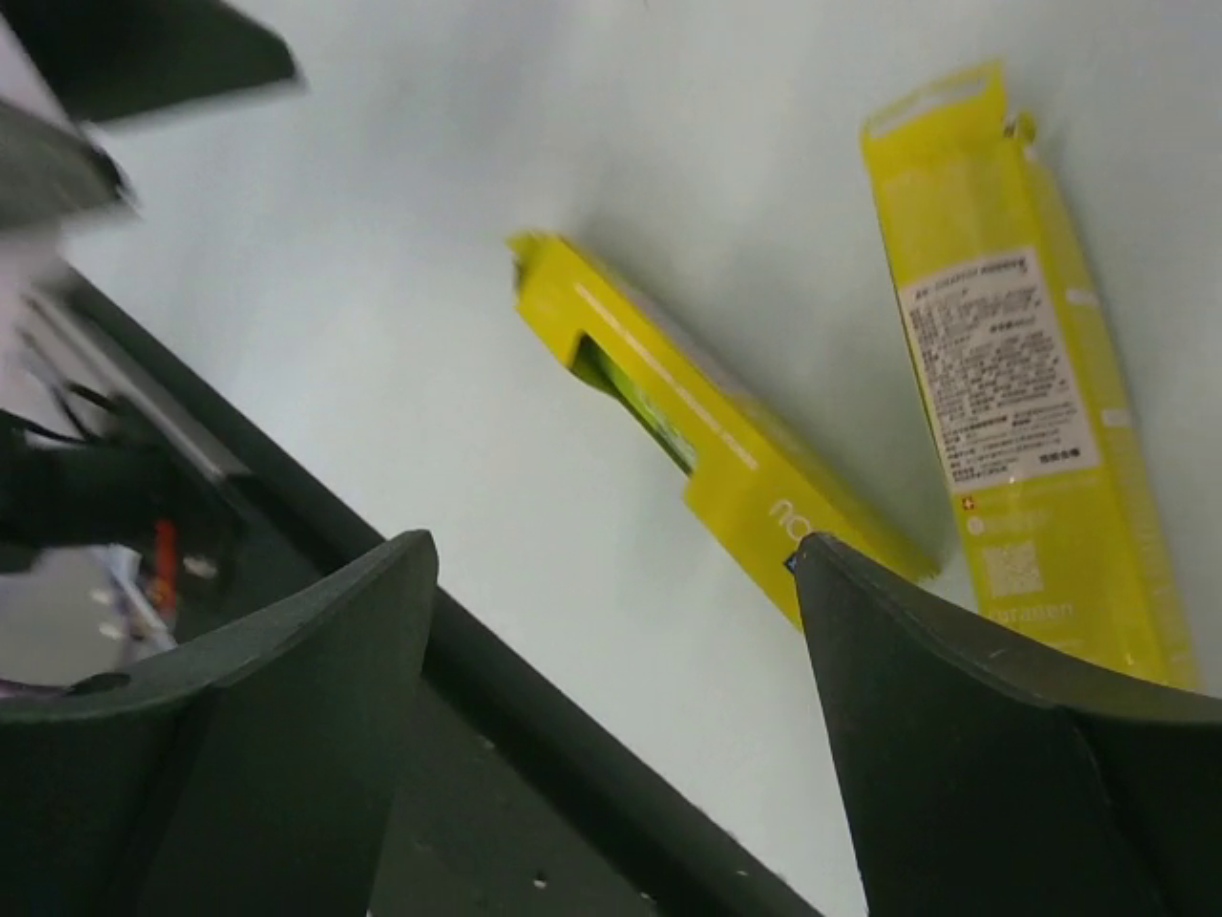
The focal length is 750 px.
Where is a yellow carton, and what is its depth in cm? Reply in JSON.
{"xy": [999, 300], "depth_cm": 17.6}
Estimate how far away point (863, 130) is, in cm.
20.0
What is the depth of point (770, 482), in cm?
20.8
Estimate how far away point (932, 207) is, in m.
0.186
